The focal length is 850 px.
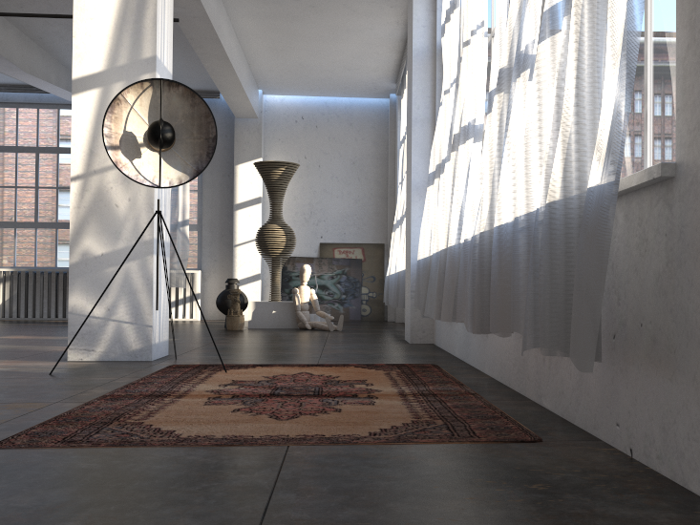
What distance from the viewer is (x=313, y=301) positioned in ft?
38.3

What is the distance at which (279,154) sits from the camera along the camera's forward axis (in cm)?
1525

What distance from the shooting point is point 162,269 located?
6584 mm

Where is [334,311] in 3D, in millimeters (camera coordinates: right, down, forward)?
(-259, 859, 14832)

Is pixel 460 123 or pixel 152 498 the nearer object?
pixel 152 498

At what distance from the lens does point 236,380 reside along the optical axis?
4.82 m

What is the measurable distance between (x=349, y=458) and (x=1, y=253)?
13.9 m

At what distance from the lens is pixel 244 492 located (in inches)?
84.6

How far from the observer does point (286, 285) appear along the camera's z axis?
1493 centimetres

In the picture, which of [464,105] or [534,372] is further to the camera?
[464,105]

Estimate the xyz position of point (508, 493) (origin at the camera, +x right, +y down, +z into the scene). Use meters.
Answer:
(0.40, 0.58, 2.09)

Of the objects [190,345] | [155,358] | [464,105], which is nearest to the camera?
[464,105]

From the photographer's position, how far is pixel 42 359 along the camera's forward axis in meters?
6.37

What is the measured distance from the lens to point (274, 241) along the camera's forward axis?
38.8 ft

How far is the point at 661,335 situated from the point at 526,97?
76.2 inches

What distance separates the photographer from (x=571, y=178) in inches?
103

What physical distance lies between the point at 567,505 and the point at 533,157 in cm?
157

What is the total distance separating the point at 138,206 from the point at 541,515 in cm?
491

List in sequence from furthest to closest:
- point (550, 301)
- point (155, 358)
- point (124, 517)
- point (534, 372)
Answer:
point (155, 358)
point (534, 372)
point (550, 301)
point (124, 517)

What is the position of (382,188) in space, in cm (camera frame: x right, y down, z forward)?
(59, -133, 1524)

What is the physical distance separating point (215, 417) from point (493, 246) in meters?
1.42

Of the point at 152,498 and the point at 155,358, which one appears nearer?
the point at 152,498

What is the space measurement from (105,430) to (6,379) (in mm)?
2118
